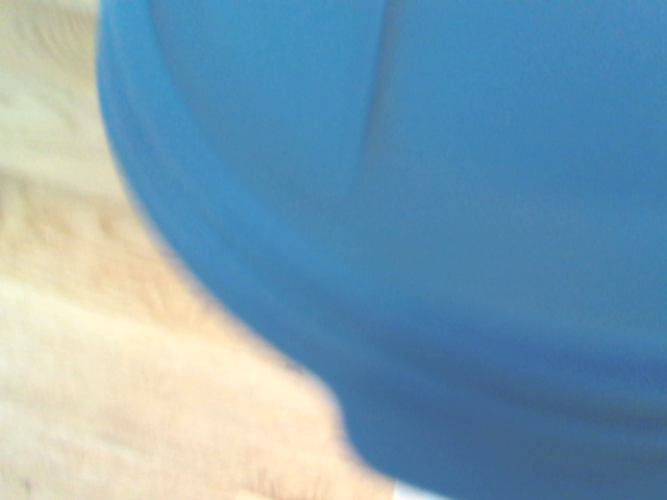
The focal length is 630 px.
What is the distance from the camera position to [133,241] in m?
0.29

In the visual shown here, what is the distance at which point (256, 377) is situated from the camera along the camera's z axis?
266 mm

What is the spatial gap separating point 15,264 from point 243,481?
140 millimetres

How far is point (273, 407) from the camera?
26.2 centimetres

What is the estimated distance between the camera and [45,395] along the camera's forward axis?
263 mm

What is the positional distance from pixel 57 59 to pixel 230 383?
0.628 ft

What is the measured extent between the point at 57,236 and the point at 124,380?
7.5 centimetres

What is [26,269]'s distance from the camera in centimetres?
28.3

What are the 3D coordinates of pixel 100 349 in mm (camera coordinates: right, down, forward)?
(-99, 45, 270)

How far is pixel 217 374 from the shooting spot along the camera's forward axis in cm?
26.7

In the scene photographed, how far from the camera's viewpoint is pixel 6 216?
293 millimetres

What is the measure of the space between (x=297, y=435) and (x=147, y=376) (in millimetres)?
68

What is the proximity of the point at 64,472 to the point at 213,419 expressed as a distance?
0.199 ft

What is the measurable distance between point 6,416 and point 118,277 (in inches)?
2.78

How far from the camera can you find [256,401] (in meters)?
0.26

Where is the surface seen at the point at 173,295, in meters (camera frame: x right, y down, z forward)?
(-0.071, 0.022, 0.279)

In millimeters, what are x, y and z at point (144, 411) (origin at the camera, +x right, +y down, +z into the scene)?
(-78, 69, 261)

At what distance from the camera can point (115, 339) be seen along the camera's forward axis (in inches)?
10.71
